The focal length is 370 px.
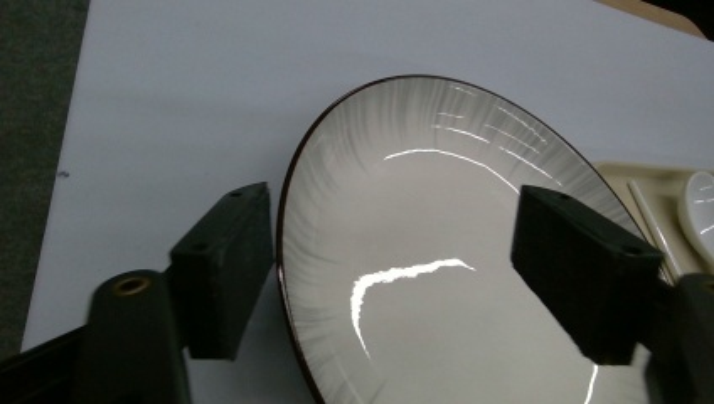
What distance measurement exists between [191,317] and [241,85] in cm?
13.0

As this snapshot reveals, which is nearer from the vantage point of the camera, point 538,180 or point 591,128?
point 538,180

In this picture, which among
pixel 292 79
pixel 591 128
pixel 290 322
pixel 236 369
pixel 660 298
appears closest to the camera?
pixel 660 298

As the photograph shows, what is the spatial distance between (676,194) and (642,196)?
4.6 cm

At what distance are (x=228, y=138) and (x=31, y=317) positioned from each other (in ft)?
0.287

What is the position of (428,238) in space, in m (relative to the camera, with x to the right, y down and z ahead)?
(0.032, 0.016, 0.164)

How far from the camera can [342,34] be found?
0.708 feet

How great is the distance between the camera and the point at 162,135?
0.474ft

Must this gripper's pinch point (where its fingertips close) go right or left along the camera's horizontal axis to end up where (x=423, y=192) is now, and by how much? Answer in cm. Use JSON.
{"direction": "right", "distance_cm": 2.2}

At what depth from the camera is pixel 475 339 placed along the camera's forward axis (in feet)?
0.495

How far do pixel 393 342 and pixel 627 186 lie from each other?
21.5cm

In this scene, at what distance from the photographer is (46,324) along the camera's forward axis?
0.104 metres

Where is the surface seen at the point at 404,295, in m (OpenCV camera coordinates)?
(0.019, 0.037, 0.146)

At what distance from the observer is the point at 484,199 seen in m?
0.188

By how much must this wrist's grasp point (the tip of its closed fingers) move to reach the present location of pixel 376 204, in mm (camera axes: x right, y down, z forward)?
(-1, -6, 45)

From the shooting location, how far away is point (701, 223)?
23.8 centimetres

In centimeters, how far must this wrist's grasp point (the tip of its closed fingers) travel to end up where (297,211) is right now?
3.1

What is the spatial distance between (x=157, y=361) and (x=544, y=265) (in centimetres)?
8.1

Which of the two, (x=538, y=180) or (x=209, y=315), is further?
(x=538, y=180)

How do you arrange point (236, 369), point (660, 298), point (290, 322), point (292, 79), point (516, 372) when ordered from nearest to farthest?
point (660, 298) → point (290, 322) → point (236, 369) → point (516, 372) → point (292, 79)

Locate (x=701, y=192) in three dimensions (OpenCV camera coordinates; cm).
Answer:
(23.3, -0.6, 24.5)

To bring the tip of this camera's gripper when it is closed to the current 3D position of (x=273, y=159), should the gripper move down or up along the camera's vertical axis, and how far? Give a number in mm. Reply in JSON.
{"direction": "up", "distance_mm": 26}

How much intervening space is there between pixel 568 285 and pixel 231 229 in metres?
0.072

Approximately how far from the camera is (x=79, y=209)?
0.397ft

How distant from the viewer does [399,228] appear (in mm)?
160

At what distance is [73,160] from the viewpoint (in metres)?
0.127

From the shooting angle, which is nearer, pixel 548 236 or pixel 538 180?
pixel 548 236
